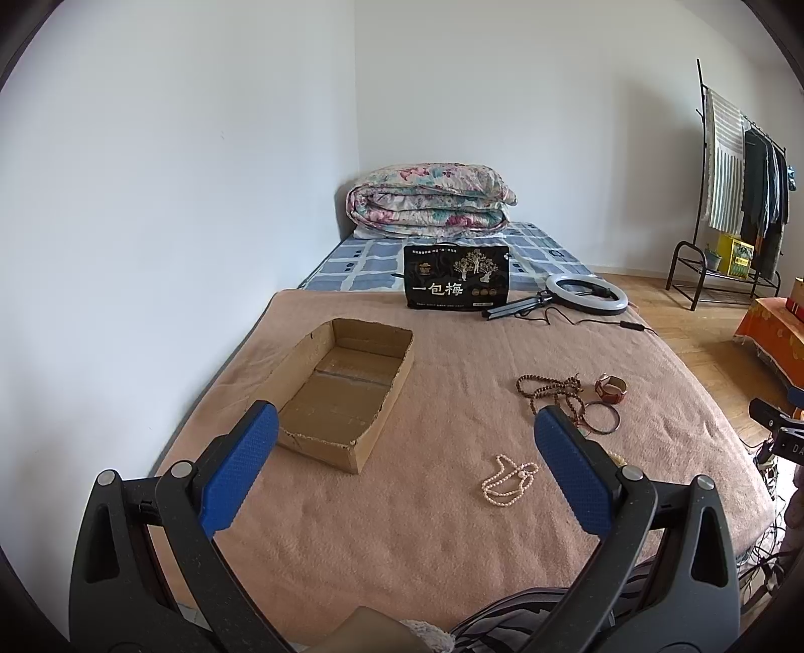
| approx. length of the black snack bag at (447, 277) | 23.7 centimeters |
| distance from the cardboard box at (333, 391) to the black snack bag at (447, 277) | 36.4 centimeters |
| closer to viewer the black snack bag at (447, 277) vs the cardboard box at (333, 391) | the cardboard box |
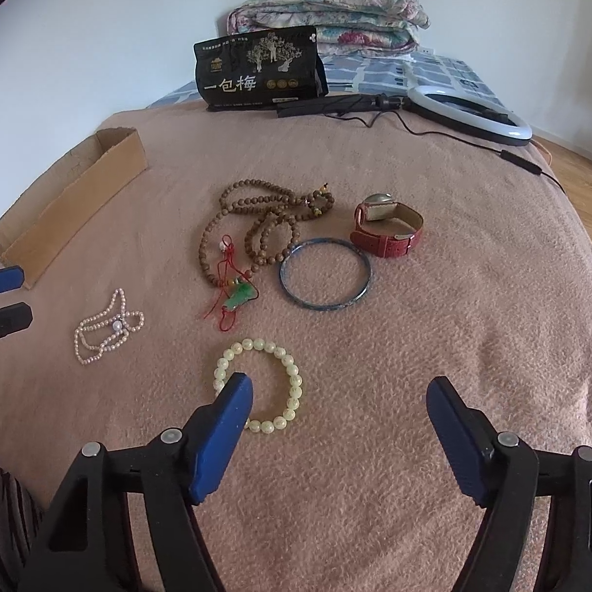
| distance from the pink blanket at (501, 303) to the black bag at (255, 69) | 50.9 centimeters |
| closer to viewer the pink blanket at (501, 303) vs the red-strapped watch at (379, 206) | the pink blanket |
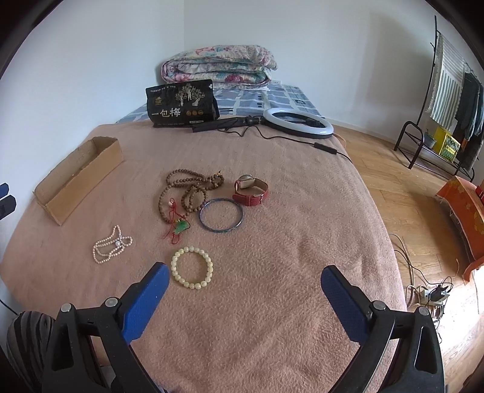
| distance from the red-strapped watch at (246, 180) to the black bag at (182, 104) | 37.6 centimeters |
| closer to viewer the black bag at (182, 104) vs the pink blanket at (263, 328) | the pink blanket |
